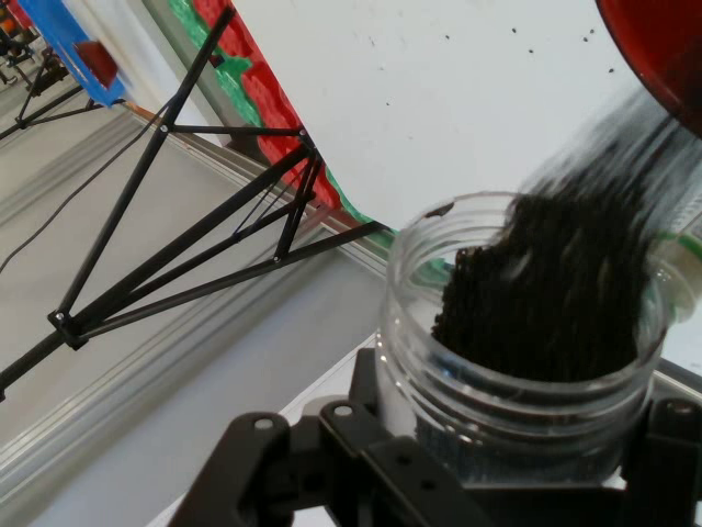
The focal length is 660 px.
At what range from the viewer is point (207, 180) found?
6.071ft

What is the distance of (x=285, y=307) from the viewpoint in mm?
1153

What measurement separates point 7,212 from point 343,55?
2200 mm

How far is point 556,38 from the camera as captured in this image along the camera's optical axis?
355 millimetres

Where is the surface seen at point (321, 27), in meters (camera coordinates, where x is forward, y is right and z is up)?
(0.584, -0.026, 0.207)

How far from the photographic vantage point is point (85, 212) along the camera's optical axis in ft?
6.877

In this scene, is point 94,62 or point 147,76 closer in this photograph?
point 147,76

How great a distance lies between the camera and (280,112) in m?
1.043

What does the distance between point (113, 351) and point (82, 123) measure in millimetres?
1920

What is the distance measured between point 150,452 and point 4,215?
1723 millimetres

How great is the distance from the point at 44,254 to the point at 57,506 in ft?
3.693

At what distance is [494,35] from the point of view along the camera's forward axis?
1.297 feet

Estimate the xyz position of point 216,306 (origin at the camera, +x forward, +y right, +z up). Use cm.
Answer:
(115.4, -23.4, -7.5)

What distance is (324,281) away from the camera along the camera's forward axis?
45.68 inches

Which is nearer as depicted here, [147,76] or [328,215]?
[328,215]

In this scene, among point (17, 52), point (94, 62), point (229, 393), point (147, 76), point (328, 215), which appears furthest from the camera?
point (17, 52)

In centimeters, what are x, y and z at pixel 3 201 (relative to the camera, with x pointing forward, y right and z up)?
(250.0, -129.6, 23.2)

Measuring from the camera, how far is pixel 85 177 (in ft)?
7.774

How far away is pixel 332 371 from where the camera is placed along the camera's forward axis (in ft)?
3.188

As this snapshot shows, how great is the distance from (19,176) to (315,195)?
6.353 ft

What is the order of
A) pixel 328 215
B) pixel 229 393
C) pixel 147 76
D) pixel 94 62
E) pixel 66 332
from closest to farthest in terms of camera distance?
pixel 66 332, pixel 229 393, pixel 328 215, pixel 147 76, pixel 94 62

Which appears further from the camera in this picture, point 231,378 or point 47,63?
point 47,63

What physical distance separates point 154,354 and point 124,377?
0.195 feet
